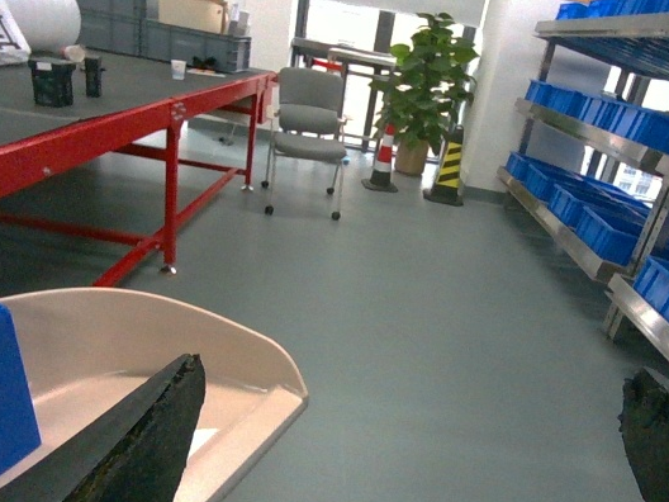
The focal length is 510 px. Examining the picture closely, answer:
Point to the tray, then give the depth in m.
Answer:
(143, 345), 0.338 m

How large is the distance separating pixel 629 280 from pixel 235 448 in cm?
244.6

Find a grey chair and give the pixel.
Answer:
(308, 128)

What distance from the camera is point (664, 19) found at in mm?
2086

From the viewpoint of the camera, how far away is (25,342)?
12.25 inches

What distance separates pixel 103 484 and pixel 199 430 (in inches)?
9.41

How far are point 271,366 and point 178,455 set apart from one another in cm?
23.9

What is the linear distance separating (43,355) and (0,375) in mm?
61

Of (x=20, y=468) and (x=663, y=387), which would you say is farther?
(x=20, y=468)

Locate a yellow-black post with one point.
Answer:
(447, 173)

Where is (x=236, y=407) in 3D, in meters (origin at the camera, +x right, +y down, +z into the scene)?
(-0.059, 0.095, 0.309)

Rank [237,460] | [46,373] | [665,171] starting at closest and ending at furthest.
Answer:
[237,460] → [46,373] → [665,171]

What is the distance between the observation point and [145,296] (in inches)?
13.52

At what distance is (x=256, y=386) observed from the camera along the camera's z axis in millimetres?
326

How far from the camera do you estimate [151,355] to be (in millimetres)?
337

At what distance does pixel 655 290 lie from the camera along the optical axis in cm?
197.0

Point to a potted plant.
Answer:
(430,76)

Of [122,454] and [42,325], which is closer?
[122,454]

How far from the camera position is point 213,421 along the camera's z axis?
0.980ft

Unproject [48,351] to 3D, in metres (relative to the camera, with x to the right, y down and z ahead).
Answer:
(-0.174, 0.062, 0.318)

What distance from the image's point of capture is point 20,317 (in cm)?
31.1
